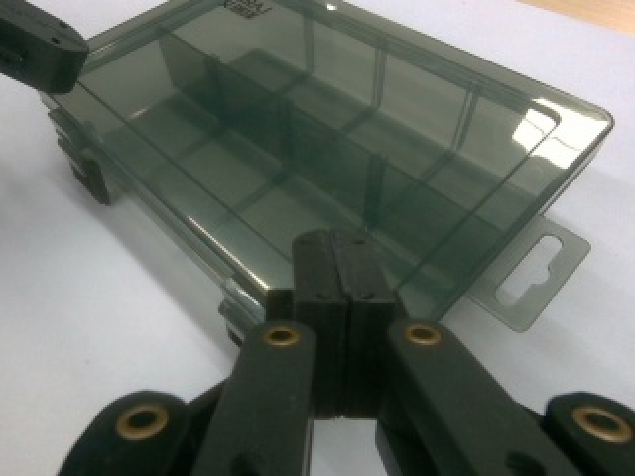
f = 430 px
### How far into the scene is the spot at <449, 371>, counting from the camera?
6.3 centimeters

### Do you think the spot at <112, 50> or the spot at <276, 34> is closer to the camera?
The spot at <112, 50>

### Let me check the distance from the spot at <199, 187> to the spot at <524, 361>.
15.2 centimeters

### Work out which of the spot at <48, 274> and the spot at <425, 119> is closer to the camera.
The spot at <48, 274>

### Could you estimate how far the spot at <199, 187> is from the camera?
20.1 centimeters

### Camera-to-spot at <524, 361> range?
15.7 centimeters

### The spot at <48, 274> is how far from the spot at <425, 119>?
18.7 centimeters

